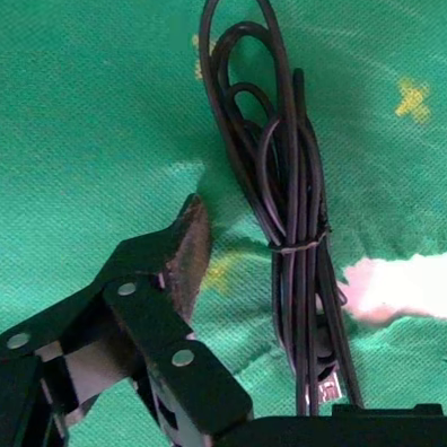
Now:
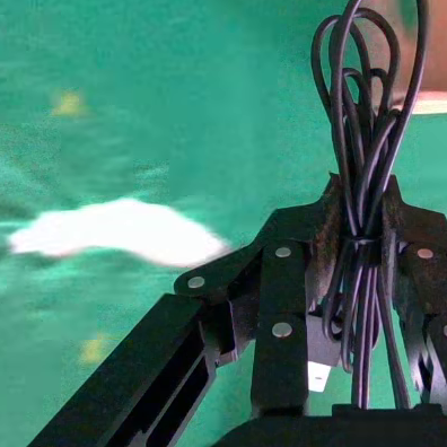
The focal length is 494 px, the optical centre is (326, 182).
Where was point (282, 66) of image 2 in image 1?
out of view
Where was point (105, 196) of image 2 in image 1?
[441, 245]
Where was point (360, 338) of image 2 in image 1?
moved
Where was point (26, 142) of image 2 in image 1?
[351, 153]
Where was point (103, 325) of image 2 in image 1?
hidden
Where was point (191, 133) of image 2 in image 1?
out of view
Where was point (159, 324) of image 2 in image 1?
on the gripper
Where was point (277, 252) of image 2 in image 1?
on the gripper
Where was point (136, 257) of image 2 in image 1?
out of view
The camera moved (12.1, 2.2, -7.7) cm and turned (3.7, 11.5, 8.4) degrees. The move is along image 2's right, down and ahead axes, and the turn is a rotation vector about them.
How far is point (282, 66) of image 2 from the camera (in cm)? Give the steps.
Match in image 1: out of view, so can't triangulate
Depth by eye: about 28.6 cm
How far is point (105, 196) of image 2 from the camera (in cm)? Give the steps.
Match in image 1: (441, 245)
Lens distortion: small
Without the rotation = (441, 245) rotated by (-3.7, -11.5, -8.4) degrees = (351, 265)
Shift in x = 351 - 105 = 246 px
Pixels from centre = 351 - 326 = 25 px
Depth = (focal length * move right - pixels from centre * move ahead) / shift = (494 * 12.1 - 25 * (-7.7)) / 246 = (5977.4 - (-192.5)) / 246 = 6169.9 / 246 = 25.1 cm
